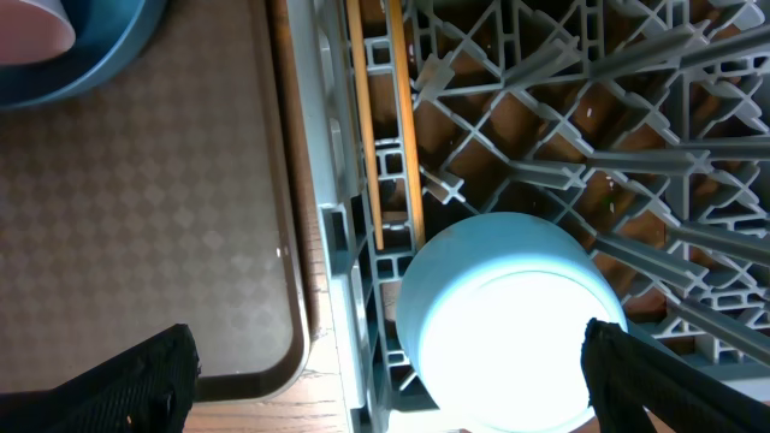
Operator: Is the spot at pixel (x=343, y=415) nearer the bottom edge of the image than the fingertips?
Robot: Yes.
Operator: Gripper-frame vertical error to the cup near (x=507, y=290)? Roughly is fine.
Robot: 3 cm down.
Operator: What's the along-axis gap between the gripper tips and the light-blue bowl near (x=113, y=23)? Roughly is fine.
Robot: 20 cm.
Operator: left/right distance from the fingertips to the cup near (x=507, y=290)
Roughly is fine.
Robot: 5 cm right.
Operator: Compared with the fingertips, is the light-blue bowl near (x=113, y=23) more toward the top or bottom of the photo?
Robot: Top.
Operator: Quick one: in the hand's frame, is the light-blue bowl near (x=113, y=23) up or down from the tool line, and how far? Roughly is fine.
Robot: 8 cm up.
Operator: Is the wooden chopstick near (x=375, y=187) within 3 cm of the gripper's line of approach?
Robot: Yes.
